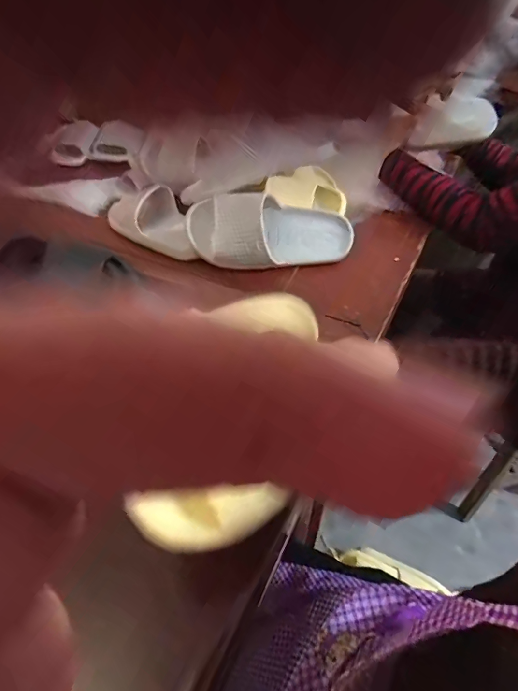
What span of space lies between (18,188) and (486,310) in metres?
1.046

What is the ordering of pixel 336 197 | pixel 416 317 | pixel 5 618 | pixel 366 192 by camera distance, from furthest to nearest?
pixel 416 317 → pixel 366 192 → pixel 336 197 → pixel 5 618

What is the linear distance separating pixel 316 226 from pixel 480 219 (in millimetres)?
313

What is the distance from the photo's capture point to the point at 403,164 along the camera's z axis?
751mm

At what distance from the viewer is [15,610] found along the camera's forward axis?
38.9cm

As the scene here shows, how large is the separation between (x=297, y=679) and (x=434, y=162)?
1.056m

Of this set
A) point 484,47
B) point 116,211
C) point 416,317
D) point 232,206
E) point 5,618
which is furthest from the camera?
point 484,47

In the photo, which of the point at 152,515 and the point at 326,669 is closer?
the point at 152,515

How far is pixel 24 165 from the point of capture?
982mm

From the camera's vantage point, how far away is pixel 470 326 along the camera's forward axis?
85.0cm

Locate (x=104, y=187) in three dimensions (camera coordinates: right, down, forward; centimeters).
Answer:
(-32.8, -33.6, 79.6)

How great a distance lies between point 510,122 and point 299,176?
1.982 metres

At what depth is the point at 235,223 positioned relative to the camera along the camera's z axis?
0.567 meters

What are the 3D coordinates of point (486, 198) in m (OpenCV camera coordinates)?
(0.387, -0.250, 0.637)

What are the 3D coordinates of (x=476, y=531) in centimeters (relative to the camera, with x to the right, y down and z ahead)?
(66.1, 56.6, 114.2)

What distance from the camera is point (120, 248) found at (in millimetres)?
692

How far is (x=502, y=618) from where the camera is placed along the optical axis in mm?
201

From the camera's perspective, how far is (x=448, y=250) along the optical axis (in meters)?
0.758

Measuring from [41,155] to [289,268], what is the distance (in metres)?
0.811

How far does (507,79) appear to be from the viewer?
5.376ft

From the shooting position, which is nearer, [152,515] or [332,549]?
[152,515]

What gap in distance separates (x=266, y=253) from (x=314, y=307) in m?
0.132
